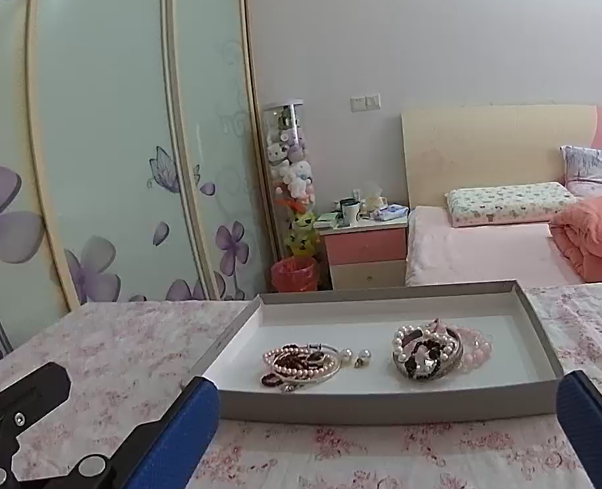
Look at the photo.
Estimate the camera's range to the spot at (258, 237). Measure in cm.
244 centimetres
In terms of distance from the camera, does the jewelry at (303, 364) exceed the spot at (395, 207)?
no
